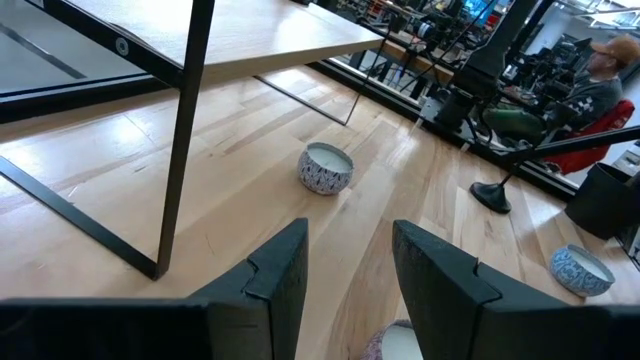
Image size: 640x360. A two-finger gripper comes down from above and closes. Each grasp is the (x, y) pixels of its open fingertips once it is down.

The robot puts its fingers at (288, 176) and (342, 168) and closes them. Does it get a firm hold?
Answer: Yes

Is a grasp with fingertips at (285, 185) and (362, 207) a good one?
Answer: No

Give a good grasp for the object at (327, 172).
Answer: [[289, 161], [354, 191]]

